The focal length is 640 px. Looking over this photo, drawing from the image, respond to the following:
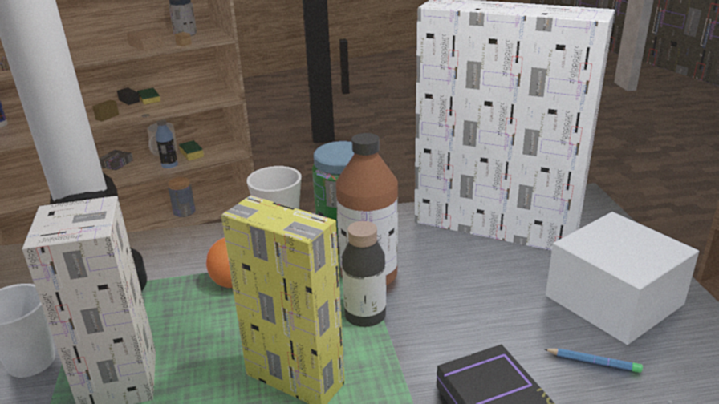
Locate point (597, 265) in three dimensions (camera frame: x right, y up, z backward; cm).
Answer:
(24.4, -6.5, -65.7)

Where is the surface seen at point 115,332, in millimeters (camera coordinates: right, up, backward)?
(-215, -115, -565)

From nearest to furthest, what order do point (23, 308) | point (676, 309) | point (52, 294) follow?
point (52, 294) → point (23, 308) → point (676, 309)

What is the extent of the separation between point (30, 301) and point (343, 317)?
325mm

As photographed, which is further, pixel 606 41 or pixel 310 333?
pixel 606 41

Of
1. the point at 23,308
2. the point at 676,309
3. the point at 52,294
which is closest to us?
the point at 52,294

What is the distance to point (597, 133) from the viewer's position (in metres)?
2.787

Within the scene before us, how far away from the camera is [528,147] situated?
759 millimetres

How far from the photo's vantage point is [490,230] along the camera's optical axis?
0.834 meters

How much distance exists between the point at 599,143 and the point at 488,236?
81.25 inches

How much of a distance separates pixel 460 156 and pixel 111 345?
456mm

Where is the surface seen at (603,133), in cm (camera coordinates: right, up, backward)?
(106.1, 29.8, -278.5)

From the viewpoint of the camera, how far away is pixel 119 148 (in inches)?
88.81

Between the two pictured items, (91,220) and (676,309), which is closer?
(91,220)

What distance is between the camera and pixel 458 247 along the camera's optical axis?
82.4cm

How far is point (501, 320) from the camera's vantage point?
698 millimetres

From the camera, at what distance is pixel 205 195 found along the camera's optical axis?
2.380 metres

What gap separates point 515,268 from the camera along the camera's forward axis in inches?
30.74

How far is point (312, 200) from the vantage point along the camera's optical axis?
7.688 feet

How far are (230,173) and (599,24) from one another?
78.22 inches

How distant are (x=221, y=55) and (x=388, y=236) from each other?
5.373 feet

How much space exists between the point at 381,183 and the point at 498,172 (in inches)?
6.91

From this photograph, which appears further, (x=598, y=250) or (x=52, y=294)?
(x=598, y=250)
